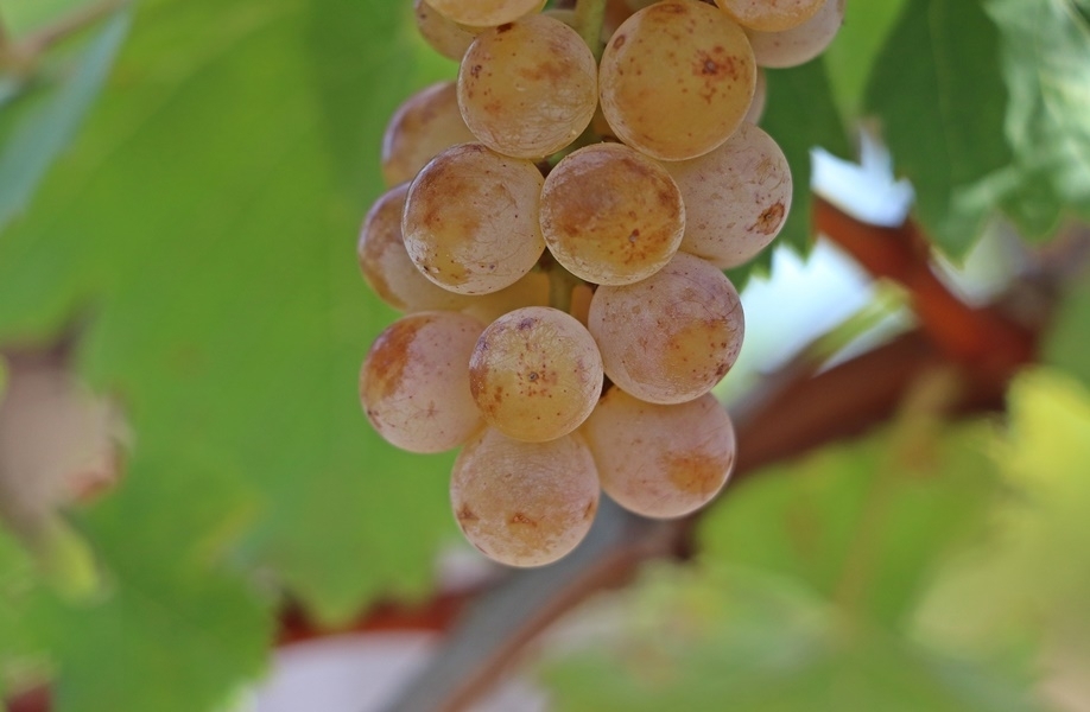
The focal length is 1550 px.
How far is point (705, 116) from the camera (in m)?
0.164
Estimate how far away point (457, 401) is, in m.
0.175
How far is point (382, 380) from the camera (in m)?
0.176
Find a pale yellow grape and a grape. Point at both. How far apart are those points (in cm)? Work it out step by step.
Pale yellow grape: at (669, 331), depth ≈ 16.5 cm
Grape: at (524, 496), depth ≈ 16.7 cm
Difference in the image plane ≈ 2.4 cm
Depth difference = 16.7 − 16.5 = 0.2 cm
Total distance = √(difference in the image plane² + depth difference²) = √(2.4² + 0.2²) = 2.4 cm
